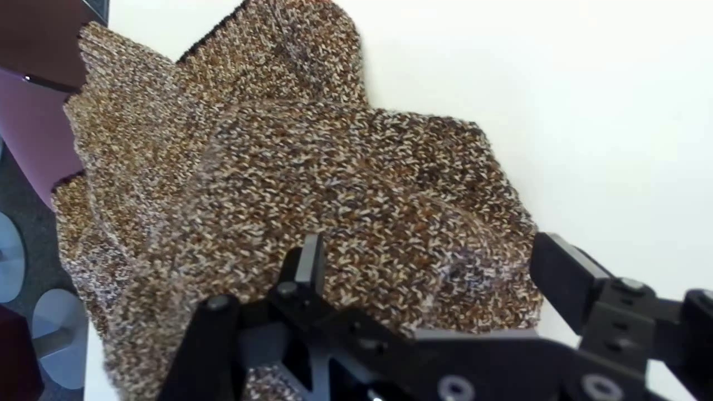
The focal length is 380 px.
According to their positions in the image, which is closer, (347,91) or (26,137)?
(347,91)

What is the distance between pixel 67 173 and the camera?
0.892 m

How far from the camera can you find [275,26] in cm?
32.0

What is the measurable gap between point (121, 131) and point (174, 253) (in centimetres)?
23.1

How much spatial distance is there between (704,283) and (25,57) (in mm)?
858

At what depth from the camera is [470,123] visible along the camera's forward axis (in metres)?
0.230

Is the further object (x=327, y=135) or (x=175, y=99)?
(x=175, y=99)

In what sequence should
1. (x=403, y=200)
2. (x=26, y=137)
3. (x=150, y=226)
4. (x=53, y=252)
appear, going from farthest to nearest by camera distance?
(x=53, y=252), (x=26, y=137), (x=150, y=226), (x=403, y=200)

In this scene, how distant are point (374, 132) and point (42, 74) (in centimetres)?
65.8

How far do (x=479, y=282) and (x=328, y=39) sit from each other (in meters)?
0.205

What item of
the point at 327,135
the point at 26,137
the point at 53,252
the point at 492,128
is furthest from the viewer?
the point at 53,252

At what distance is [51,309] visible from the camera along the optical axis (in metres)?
1.685

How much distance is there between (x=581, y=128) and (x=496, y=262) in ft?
0.364

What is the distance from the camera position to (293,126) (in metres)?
0.238

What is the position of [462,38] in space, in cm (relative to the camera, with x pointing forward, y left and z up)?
(27.2, -7.9, 11.5)

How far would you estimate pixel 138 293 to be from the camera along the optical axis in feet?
0.716

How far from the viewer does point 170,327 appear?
0.666 feet

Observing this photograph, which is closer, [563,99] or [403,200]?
[403,200]

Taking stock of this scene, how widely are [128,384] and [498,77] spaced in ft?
0.965

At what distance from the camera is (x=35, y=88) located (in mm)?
910

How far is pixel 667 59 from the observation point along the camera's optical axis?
0.744 feet

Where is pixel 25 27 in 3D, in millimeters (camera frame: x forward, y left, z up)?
(624, 532, 282)

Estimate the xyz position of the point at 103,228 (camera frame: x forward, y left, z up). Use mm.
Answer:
(345, 224, -25)
